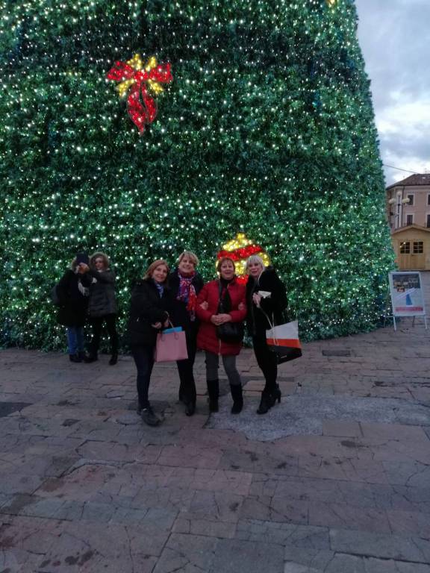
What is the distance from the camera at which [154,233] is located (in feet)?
23.8

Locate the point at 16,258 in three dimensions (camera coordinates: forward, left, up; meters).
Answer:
(7.62, 3.68, 0.52)

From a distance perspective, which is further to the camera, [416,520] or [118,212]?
[118,212]

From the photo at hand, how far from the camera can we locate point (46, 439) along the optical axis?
4.00 m

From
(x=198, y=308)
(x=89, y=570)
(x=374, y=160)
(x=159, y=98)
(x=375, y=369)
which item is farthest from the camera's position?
(x=374, y=160)

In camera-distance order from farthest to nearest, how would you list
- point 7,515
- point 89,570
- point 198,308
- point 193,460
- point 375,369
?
point 375,369, point 198,308, point 193,460, point 7,515, point 89,570

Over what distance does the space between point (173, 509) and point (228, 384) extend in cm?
280

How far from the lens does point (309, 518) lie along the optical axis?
2.66 meters

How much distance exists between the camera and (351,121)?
848cm

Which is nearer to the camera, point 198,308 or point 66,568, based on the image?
point 66,568

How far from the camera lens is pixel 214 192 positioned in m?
7.50

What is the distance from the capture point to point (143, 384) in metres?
4.36

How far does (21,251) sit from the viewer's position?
7566mm

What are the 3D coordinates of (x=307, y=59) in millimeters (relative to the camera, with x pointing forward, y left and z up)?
(7875, -1763, 4346)

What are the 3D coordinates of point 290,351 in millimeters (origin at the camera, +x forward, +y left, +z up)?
(4277, -787, -678)

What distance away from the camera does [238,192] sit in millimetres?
7637

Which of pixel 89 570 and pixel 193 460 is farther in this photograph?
pixel 193 460

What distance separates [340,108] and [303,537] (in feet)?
25.8

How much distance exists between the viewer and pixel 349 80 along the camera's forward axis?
28.8ft

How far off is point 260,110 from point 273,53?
1.17 metres

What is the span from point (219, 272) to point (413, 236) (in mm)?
31288

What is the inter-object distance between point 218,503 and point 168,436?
1244mm

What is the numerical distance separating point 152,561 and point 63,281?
5.05 metres
